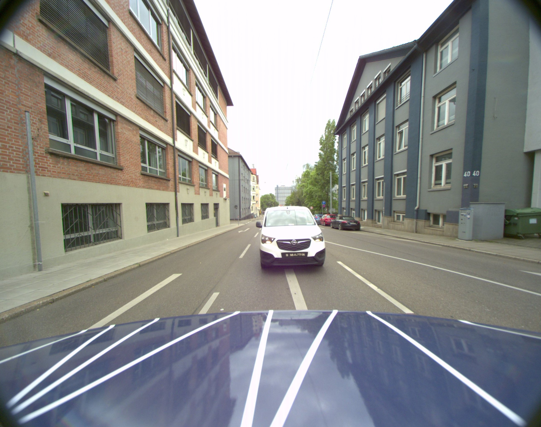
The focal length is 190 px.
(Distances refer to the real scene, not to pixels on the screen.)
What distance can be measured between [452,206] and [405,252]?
6080 millimetres

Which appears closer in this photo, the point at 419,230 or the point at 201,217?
the point at 419,230

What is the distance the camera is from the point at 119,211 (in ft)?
26.6

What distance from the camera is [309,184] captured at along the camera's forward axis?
161 ft

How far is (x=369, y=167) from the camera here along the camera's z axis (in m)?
20.1

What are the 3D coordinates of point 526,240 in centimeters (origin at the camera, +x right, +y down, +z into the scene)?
(1238, 119, 921)

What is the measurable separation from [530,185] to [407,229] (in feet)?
20.0

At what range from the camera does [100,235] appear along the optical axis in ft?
24.2

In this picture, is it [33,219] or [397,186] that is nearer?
[33,219]

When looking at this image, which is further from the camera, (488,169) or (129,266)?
(488,169)

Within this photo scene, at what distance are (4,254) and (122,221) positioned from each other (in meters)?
3.69

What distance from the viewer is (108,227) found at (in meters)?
7.89

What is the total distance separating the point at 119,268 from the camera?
6079 mm

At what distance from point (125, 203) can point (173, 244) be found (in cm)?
331

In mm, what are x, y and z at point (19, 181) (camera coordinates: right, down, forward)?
(-6463, -877, 4875)

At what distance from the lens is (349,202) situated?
25418 millimetres

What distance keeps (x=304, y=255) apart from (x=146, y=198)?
359 inches

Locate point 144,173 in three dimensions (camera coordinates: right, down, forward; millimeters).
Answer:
(-6709, -2237, 10029)

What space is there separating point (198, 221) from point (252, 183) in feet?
157

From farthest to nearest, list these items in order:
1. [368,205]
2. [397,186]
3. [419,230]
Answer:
[368,205], [397,186], [419,230]

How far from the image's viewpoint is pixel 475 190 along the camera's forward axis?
981 centimetres

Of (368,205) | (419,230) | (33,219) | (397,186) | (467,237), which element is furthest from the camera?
(368,205)

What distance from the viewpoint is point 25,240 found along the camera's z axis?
16.4 ft
